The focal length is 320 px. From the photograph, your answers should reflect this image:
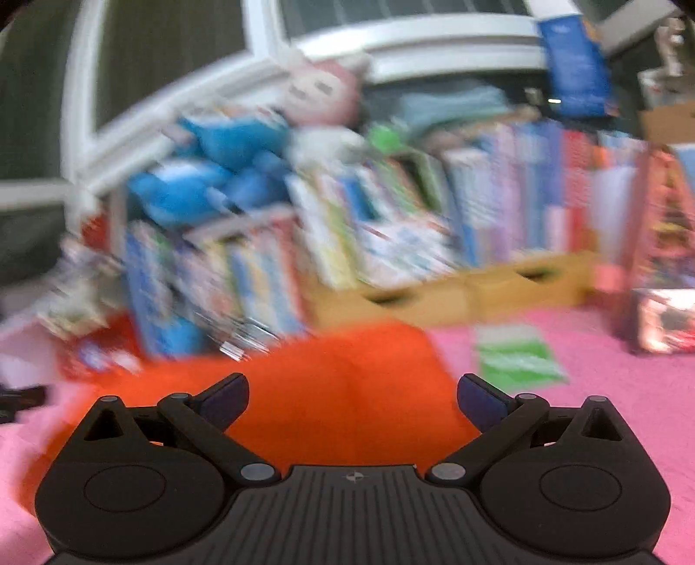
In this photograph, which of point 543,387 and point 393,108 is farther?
point 393,108

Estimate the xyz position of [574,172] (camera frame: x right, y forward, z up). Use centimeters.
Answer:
(37.3, 42.8, 21.4)

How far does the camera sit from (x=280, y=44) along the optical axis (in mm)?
553

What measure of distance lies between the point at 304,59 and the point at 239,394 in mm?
679

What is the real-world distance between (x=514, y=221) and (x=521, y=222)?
0.016 metres

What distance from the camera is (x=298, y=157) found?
53.8 centimetres

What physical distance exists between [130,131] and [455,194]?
2.676 ft

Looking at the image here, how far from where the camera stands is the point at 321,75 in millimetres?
496

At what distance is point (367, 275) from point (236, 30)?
804 mm

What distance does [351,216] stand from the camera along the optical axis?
535 millimetres

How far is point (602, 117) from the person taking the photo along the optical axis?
36.5 centimetres

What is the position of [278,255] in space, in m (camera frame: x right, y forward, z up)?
(-0.126, 0.528, 0.071)

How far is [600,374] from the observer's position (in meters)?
0.266

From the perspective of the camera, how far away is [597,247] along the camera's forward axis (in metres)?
0.423

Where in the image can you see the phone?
(665, 321)

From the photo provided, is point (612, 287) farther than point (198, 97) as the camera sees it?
No

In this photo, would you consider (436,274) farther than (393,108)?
No

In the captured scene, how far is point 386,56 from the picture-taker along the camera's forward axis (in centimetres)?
55.2

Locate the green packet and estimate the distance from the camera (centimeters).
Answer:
(517, 356), 34.9 centimeters
